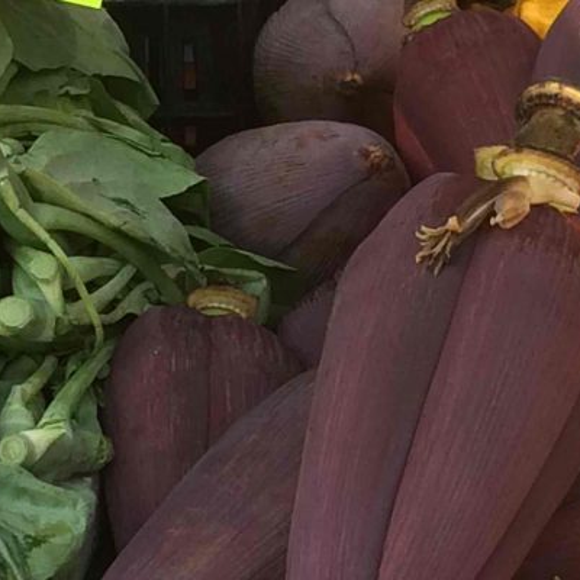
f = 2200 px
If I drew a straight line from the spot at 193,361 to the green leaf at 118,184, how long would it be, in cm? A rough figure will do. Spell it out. Seven centimetres
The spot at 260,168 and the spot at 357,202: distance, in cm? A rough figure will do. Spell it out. Four centimetres
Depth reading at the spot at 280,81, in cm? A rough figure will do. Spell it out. Ninety-three centimetres
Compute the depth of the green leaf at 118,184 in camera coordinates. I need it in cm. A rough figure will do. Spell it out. Seventy-six centimetres
